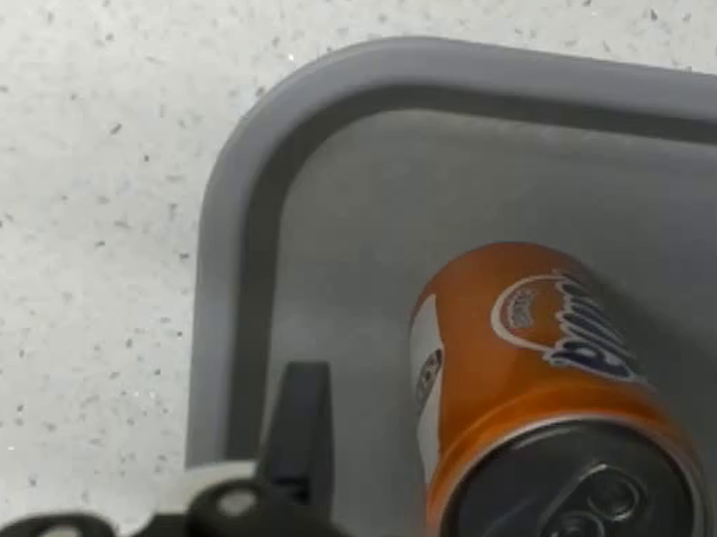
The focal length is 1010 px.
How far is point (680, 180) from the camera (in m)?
0.281
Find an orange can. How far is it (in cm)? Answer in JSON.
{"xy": [561, 465], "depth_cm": 19.0}
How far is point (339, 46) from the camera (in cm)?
26.6
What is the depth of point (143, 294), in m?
0.288
